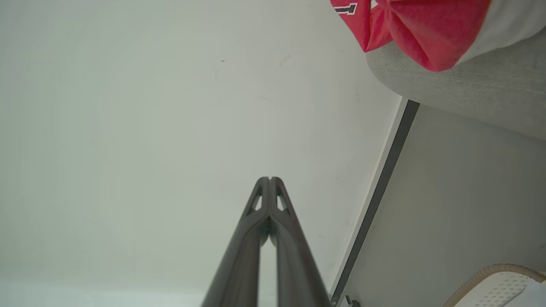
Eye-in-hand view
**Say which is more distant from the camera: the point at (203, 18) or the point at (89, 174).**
The point at (89, 174) sits farther back.

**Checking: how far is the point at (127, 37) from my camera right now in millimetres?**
Roughly 510 mm.

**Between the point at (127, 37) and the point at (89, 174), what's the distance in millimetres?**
About 452 mm, straight-line.

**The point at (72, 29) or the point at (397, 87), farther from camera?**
The point at (72, 29) is farther.

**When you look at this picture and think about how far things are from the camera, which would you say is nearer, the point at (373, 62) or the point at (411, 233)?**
Going with the point at (373, 62).

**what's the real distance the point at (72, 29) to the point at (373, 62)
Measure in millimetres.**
I'd say 713 mm.

